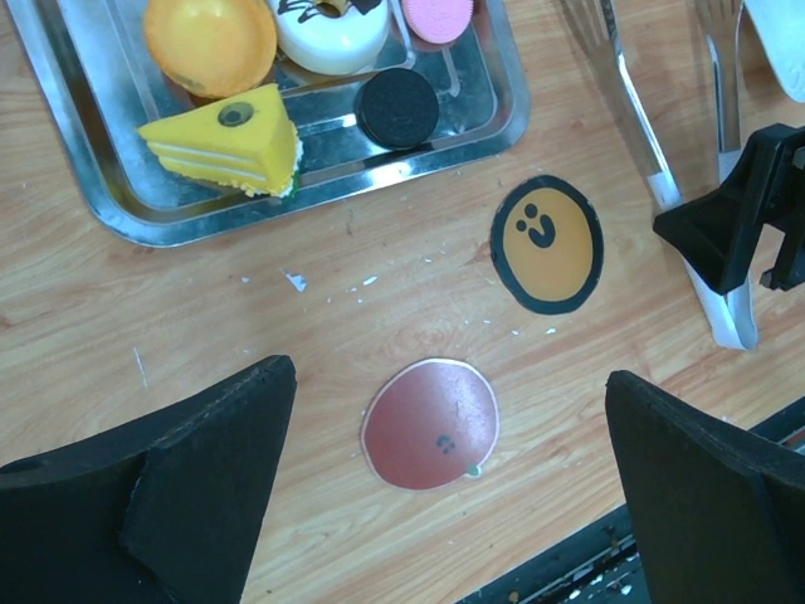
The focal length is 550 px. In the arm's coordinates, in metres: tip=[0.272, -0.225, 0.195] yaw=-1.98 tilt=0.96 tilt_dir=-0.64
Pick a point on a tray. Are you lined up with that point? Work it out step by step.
Tray: at (410, 156)
Where the gripper would land, going straight down: (356, 350)
Offset right in the picture ≈ 0.028 m
Offset up in the picture ≈ 0.118 m
Picture right, in the arm's axes = (cos(yaw), sin(yaw)) = (cos(-1.98), sin(-1.98)) = (-0.398, -0.917)
Picture up, in the arm's axes = (-sin(yaw), cos(yaw)) = (0.917, -0.398)
Move = offset right × picture right + offset up × picture up = 0.028 × (-0.398, -0.917) + 0.118 × (0.917, -0.398) = (0.097, -0.073) m
New position = tip + move = (0.272, -0.225) + (0.097, -0.073) = (0.369, -0.298) m
Distance to move = √(0.097² + (-0.073)²) = 0.121 m
Lined up (within 0.02 m)? 0.121 ≥ 0.02, so no
